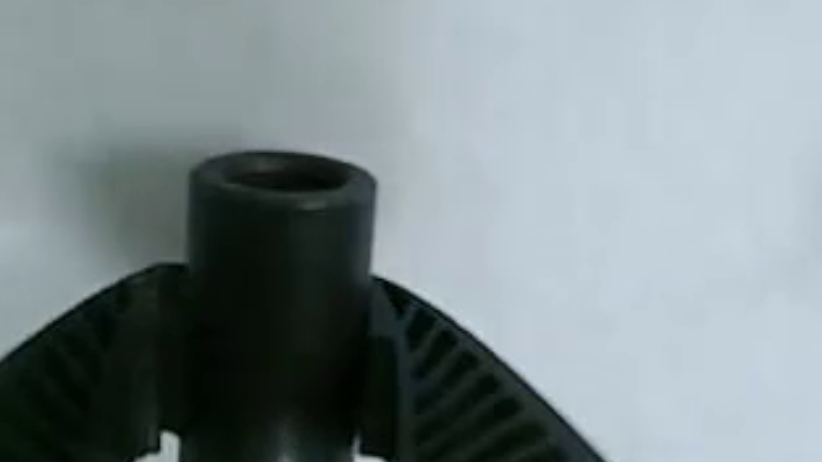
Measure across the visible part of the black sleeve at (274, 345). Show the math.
Actual span: about 2.2 cm
Edges: (163, 332), (369, 357)
Span in the image = sqrt((369 - 163)^2 + (357 - 332)^2) = 208 px
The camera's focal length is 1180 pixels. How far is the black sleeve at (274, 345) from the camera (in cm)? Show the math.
Depth = focal length * actual span / span in the image = 1180 * 2.2 / 208 = 12.5 cm
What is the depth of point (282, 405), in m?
0.12
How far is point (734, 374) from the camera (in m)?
0.14
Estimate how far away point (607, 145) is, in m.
0.13
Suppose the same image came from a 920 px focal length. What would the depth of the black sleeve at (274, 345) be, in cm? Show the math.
Depth = focal length * actual span / span in the image = 920 * 2.2 / 208 = 9.7 cm
